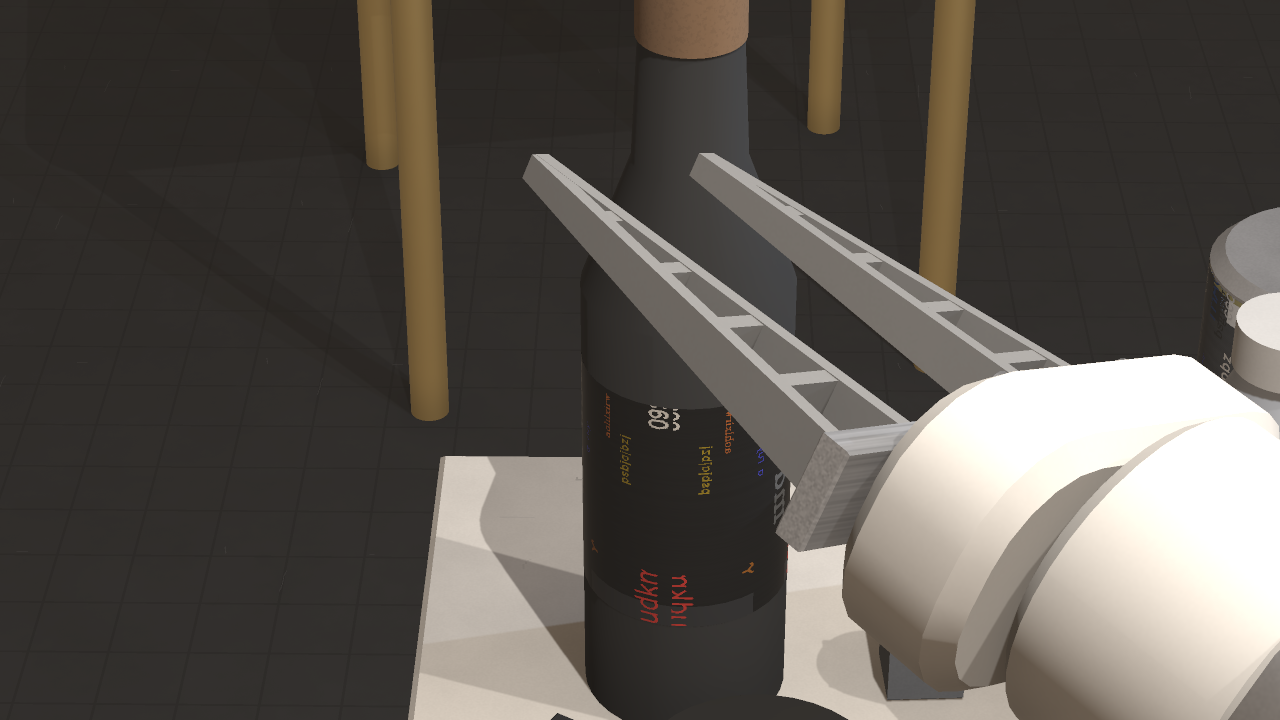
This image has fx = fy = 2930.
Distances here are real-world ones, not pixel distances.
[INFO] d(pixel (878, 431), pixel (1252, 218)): 18.0 inches
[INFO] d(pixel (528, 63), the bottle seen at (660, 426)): 72.8 inches
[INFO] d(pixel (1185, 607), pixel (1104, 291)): 75.0 inches
